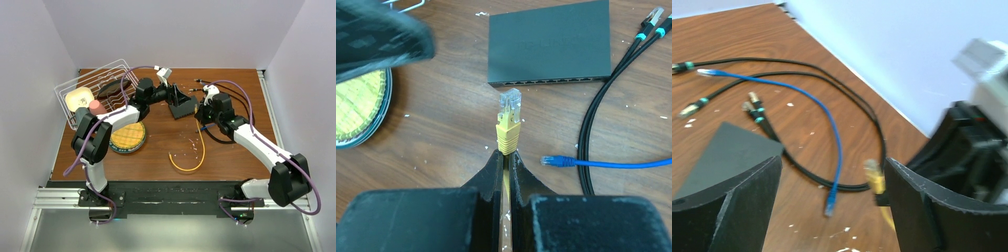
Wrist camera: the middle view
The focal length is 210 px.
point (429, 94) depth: 339 mm.
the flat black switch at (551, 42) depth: 271 mm.
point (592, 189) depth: 265 mm.
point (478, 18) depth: 328 mm.
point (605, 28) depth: 254 mm.
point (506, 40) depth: 286 mm.
